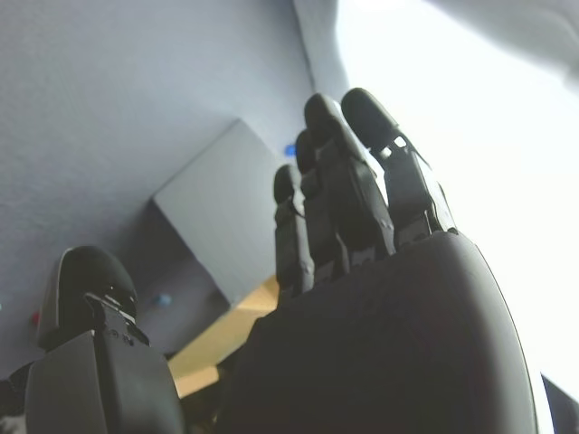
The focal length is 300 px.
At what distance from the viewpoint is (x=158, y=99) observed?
27.8 cm

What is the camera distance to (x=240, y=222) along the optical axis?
320 mm

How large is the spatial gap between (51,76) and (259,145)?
188 mm

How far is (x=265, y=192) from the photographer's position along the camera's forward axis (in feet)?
1.072

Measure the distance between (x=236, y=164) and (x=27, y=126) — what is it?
179 millimetres

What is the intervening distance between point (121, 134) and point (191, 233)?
0.115 m

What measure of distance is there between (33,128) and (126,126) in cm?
6.9

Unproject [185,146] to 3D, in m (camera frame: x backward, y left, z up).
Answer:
(-0.336, 0.140, 0.096)

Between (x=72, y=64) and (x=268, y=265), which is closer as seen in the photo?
(x=72, y=64)

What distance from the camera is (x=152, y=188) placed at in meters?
0.346

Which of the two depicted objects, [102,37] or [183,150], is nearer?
[102,37]

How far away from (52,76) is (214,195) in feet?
0.543

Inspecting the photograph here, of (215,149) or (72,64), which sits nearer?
(72,64)

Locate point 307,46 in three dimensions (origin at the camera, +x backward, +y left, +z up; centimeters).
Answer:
(-35.3, 0.3, 21.9)

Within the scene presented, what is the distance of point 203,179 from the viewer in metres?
0.346

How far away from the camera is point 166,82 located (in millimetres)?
272

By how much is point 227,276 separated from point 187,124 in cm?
16.7

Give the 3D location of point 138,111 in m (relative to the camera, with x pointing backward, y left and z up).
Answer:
(-0.273, 0.157, 0.110)

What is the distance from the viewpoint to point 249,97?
1.144ft

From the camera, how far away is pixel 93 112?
24.6 cm

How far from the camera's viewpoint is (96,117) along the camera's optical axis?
0.824 ft
